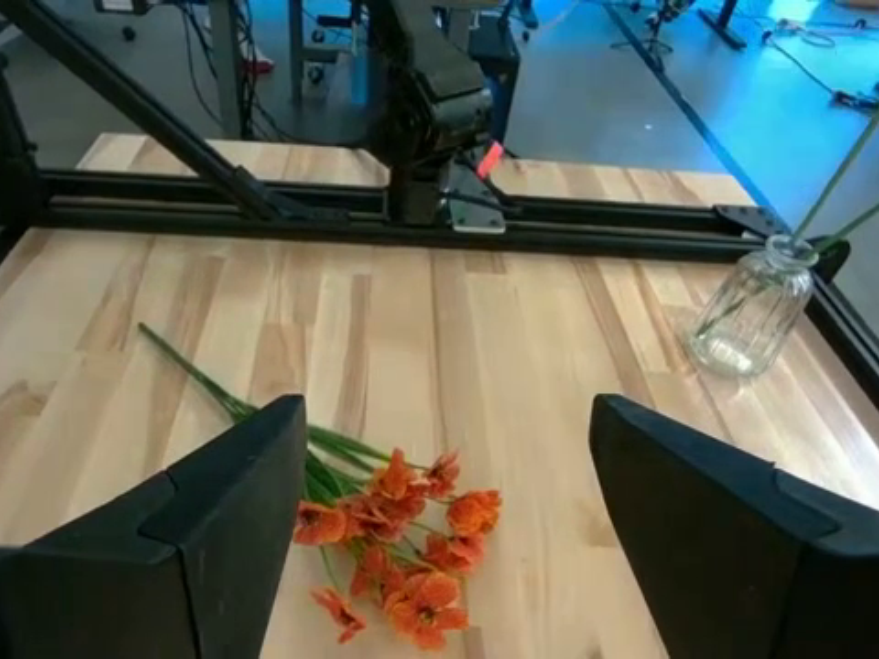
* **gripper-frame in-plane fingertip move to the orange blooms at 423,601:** 0.002 metres to the left, then 0.179 metres down
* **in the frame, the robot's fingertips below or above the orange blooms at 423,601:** above
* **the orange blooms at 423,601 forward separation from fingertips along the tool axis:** 0.133 metres
